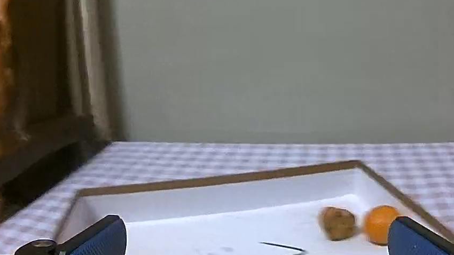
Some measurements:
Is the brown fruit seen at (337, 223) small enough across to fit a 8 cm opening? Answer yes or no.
Yes
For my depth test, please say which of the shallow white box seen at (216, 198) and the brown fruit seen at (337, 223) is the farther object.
The shallow white box
